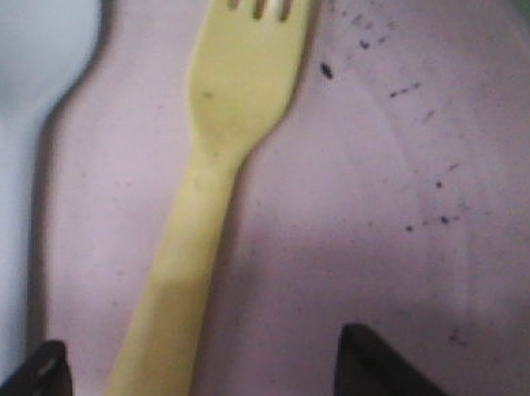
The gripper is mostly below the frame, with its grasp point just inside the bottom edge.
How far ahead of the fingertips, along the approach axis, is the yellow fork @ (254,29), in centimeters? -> 6 centimeters.
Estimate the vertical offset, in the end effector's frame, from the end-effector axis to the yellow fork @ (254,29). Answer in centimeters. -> Up: 5 centimeters.
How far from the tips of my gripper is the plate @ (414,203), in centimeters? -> 6 centimeters.
